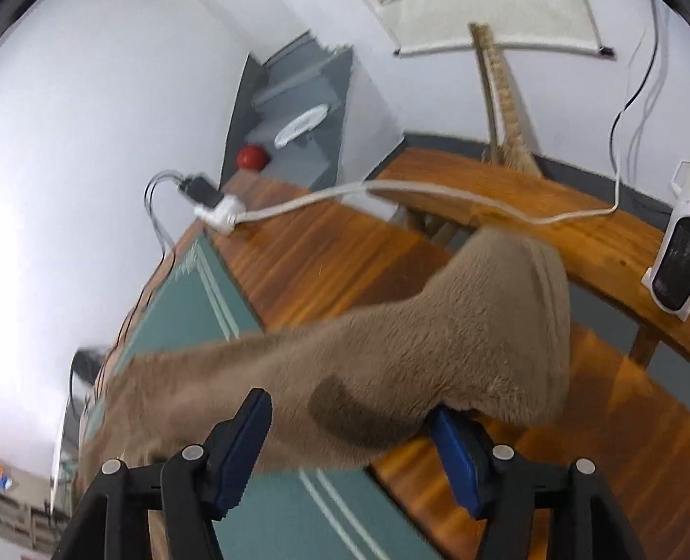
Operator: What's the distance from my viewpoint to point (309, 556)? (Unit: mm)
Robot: 130 millimeters
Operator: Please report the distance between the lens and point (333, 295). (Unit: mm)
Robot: 253 millimeters
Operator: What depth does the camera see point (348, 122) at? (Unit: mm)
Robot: 1328 millimeters
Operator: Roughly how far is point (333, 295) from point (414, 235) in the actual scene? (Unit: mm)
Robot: 84 millimeters
